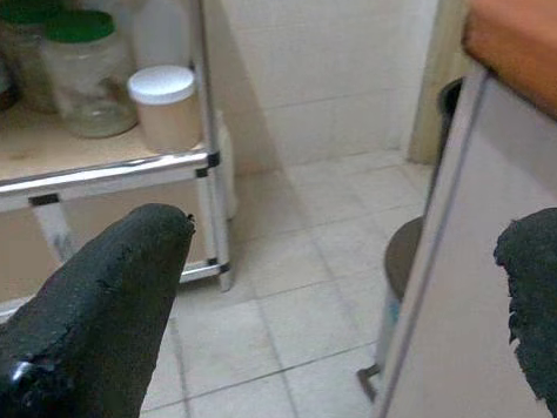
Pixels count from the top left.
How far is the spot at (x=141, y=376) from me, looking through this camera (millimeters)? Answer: Roughly 83 millimeters from the viewpoint.
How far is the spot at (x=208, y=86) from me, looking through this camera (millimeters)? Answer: Roughly 769 millimeters from the viewpoint.
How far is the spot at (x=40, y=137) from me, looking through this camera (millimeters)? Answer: Roughly 882 millimeters from the viewpoint.
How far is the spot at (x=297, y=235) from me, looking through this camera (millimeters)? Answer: Roughly 1185 millimeters from the viewpoint.
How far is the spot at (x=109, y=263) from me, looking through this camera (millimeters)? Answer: Roughly 75 millimeters from the viewpoint.
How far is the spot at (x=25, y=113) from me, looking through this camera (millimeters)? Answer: Roughly 939 millimeters from the viewpoint.
